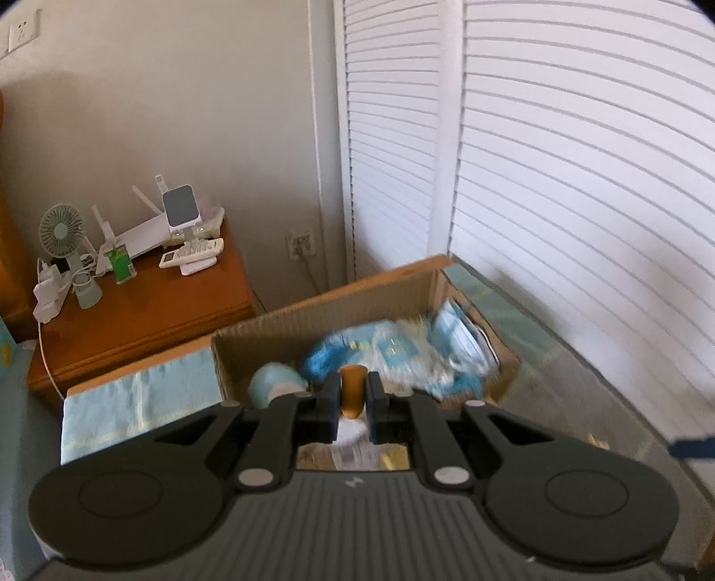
Depth-wise, of the wooden nightstand at (143, 313) and pixel (574, 370), the nearer is pixel (574, 370).
The distance between the lens and pixel (195, 462) is 0.06m.
Measured from the camera, the open cardboard box at (322, 309) is 0.30m away.
When pixel (437, 61) and pixel (342, 77) are compared by distance to the camera, the closer is pixel (437, 61).
The distance between the lens and pixel (111, 126) is 0.53m.
The distance between the lens and pixel (229, 203) is 0.79m.
